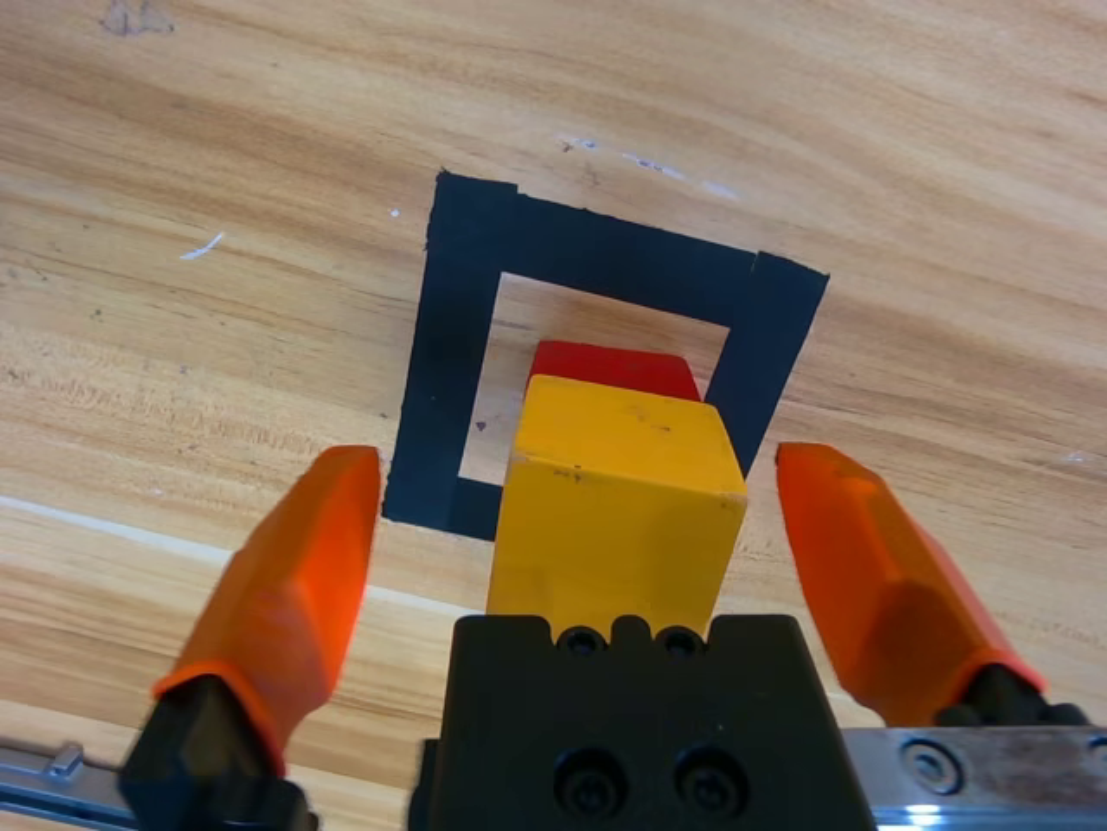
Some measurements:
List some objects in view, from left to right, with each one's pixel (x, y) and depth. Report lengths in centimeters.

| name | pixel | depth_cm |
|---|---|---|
| yellow block | [616, 502] | 11.1 |
| red block | [670, 376] | 17.2 |

